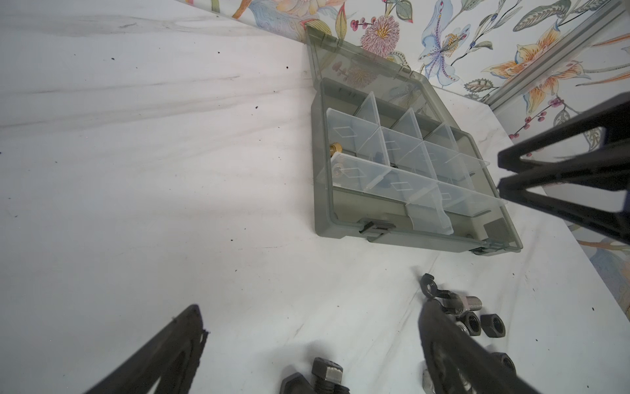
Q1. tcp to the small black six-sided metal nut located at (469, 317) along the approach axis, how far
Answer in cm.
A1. 10.1 cm

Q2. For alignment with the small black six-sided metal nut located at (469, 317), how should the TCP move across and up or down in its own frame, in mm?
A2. 179 mm to the right, 145 mm down

